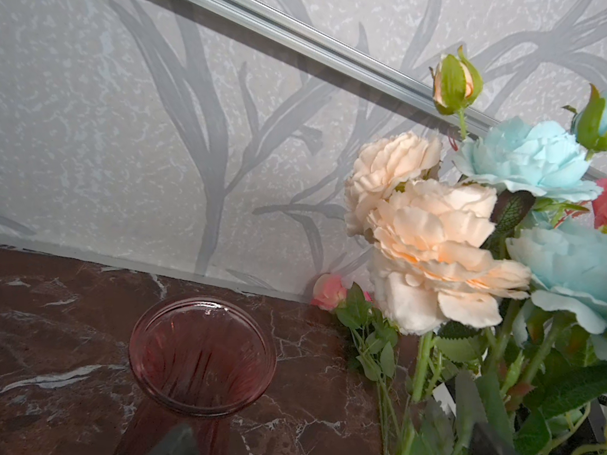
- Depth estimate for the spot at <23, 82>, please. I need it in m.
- about 0.474 m
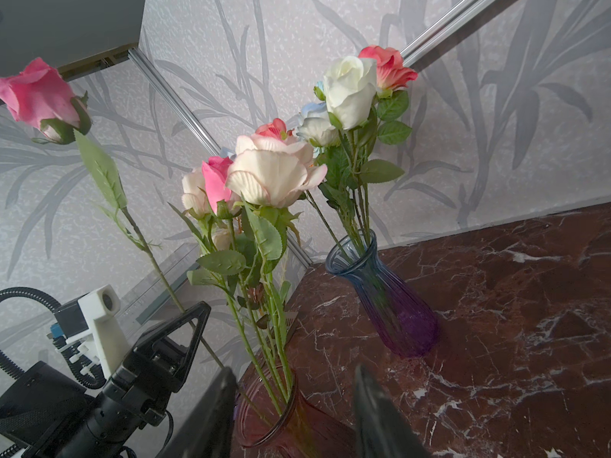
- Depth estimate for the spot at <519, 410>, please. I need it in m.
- about 0.341 m
